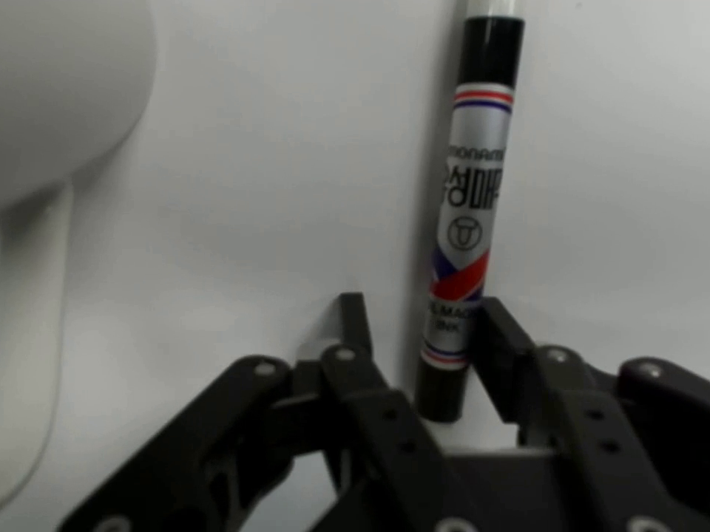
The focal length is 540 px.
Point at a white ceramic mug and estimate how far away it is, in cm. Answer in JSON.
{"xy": [2, 86], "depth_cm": 6.8}
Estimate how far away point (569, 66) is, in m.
0.152
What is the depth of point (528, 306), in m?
0.174
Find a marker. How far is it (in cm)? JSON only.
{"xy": [482, 106], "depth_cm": 14.1}
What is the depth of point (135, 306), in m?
0.170
